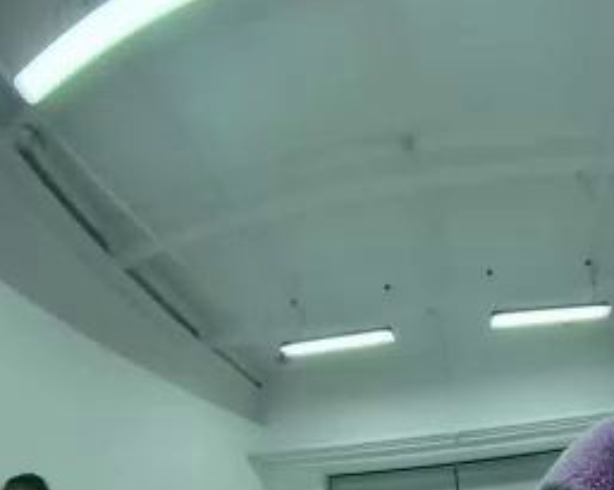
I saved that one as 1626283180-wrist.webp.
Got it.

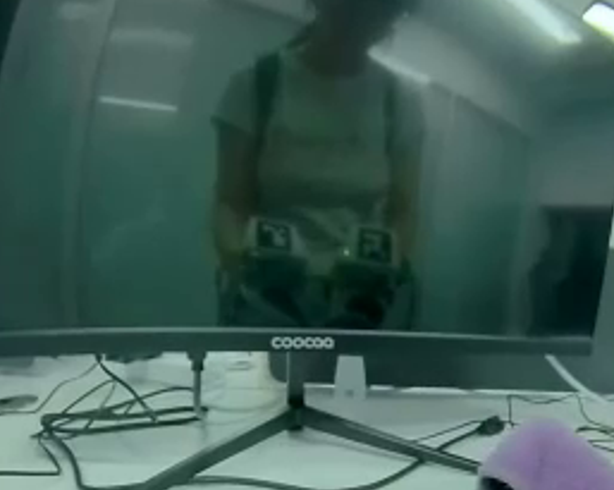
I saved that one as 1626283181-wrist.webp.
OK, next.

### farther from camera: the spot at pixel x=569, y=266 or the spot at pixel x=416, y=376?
the spot at pixel x=416, y=376

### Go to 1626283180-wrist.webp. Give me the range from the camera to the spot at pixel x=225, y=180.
The camera is 328 centimeters from the spot at pixel x=225, y=180.

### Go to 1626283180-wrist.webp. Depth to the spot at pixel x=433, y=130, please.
It's 259 centimeters away.

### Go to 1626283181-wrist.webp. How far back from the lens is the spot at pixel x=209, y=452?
27 centimeters.

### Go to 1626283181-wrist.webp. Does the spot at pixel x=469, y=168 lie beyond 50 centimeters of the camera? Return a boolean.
False

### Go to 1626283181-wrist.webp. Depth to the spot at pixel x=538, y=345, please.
The spot at pixel x=538, y=345 sits about 29 centimeters away.

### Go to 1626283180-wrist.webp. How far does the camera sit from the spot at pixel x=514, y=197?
The camera is 275 centimeters from the spot at pixel x=514, y=197.

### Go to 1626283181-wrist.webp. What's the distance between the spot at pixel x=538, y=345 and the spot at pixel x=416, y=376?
That's roughly 20 centimeters.

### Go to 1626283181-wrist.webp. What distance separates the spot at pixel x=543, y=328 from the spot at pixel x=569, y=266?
Somewhere around 7 centimeters.

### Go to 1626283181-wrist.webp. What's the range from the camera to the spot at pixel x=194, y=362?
It's roughly 28 centimeters from the lens.

